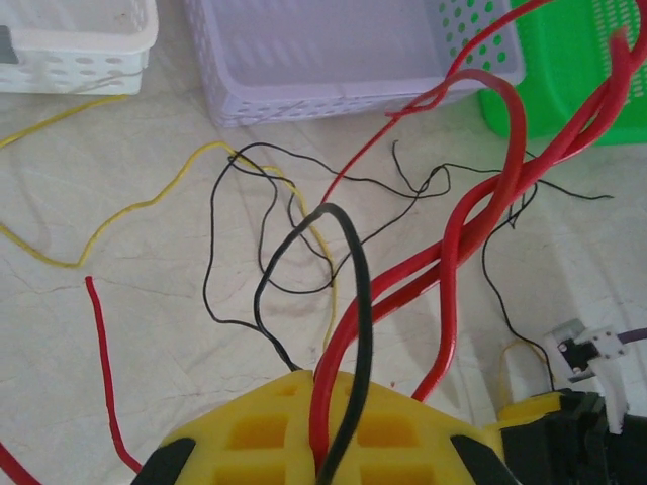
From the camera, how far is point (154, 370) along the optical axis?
26.4 cm

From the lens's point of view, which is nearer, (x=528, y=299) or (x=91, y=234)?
(x=91, y=234)

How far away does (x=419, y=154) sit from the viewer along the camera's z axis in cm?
37.3

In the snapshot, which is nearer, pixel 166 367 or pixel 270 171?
pixel 166 367

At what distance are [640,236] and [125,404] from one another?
0.606 metres

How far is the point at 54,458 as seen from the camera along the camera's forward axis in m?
0.237

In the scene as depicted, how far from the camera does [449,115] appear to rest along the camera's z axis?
39.3 cm

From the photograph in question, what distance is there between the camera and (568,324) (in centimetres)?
31.1

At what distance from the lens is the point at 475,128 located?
406mm

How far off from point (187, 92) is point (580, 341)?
0.349 metres

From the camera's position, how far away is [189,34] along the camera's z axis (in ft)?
0.968

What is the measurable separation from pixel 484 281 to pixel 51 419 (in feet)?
1.204

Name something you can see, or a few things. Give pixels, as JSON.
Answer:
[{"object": "red cable", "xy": [475, 195]}, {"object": "black cable", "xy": [365, 304]}]

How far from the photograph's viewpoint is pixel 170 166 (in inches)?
11.07

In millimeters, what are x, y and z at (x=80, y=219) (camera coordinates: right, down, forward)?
(-154, -16, 255)

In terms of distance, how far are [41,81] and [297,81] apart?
17.8 centimetres

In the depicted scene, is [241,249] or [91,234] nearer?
[91,234]

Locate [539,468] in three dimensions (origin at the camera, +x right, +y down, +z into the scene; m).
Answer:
(0.166, 0.168, 0.295)
